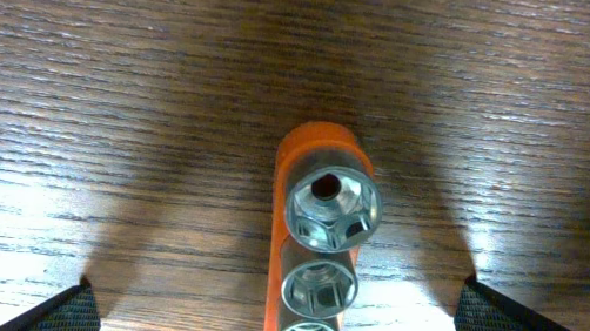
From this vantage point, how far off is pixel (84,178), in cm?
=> Looks like 8.1 centimetres.
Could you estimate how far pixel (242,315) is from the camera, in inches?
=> Pixel (242,315) sits about 3.9 inches away.
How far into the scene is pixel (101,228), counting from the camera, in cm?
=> 8.6 centimetres from the camera.
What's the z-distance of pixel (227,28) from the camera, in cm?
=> Somewhere near 7.0 centimetres.
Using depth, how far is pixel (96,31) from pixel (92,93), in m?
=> Roughly 0.012 metres.
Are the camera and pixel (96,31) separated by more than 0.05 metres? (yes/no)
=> yes
